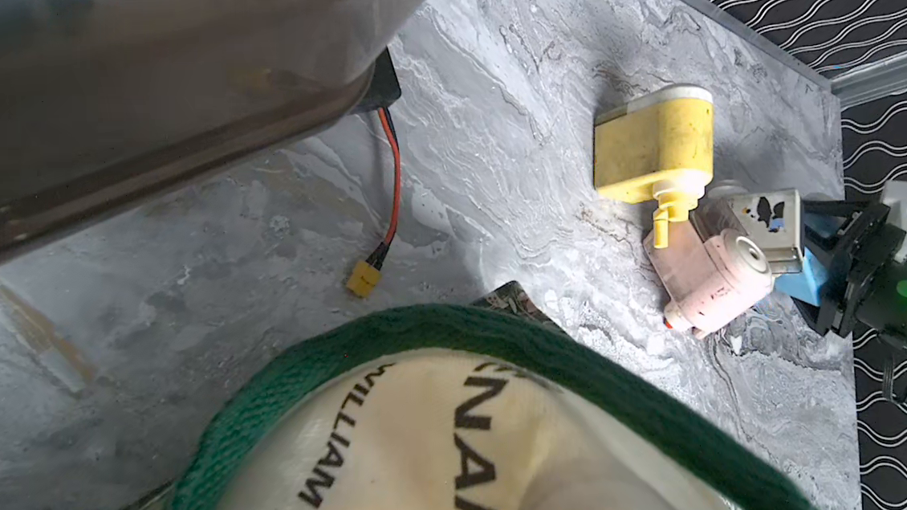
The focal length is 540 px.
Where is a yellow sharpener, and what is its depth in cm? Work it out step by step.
Position in the image: (655, 134)
Edge pixels: (594, 166), (712, 166)
Size in pixels = 712 - 594 = 118 px
Physical size ≈ 8.7 cm
Depth = focal length * physical size / size in pixels = 540 * 8.7 / 118 = 39.8 cm
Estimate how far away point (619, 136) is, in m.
0.407
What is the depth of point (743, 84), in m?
0.585
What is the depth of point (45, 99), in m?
0.073
